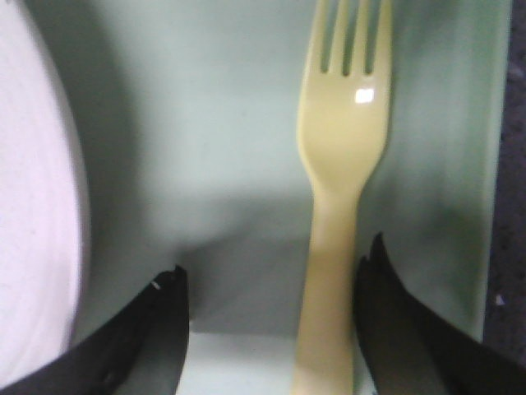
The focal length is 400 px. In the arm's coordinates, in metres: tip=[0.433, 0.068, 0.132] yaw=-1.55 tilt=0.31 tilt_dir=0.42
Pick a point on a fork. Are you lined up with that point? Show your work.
Fork: pixel (343, 100)
Going straight down, the gripper lands at: (275, 285)
Error right in the image ≈ 0.022 m
Error up in the image ≈ 0.056 m
Image right, in the arm's axes = (cos(yaw), sin(yaw)) = (cos(-1.55), sin(-1.55)) = (0.021, -1.000)
Image up, in the arm's axes = (-sin(yaw), cos(yaw)) = (1.000, 0.021)
Move = error right × image right + error up × image up = 0.022 × (0.021, -1.000) + 0.056 × (1.000, 0.021) = (0.056, -0.021) m
Goal = tip + move = (0.433, 0.068) + (0.056, -0.021) = (0.489, 0.047) m
Length of the move = √(0.056² + (-0.021)²) = 0.060 m
Lined up (within 0.02 m)? 0.060 ≥ 0.02, so no
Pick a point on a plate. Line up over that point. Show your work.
Plate: pixel (43, 205)
Going straight down, the gripper lands at: (275, 285)
Error right in the image ≈ -0.071 m
Error up in the image ≈ 0.027 m
Image right, in the arm's axes = (cos(yaw), sin(yaw)) = (cos(-1.55), sin(-1.55)) = (0.021, -1.000)
Image up, in the arm's axes = (-sin(yaw), cos(yaw)) = (1.000, 0.021)
Move = error right × image right + error up × image up = -0.071 × (0.021, -1.000) + 0.027 × (1.000, 0.021) = (0.026, 0.072) m
Goal = tip + move = (0.433, 0.068) + (0.026, 0.072) = (0.459, 0.140) m
Length of the move = √(0.026² + 0.072²) = 0.077 m
Lined up before the move (within 0.02 m)? 0.077 ≥ 0.02, so no
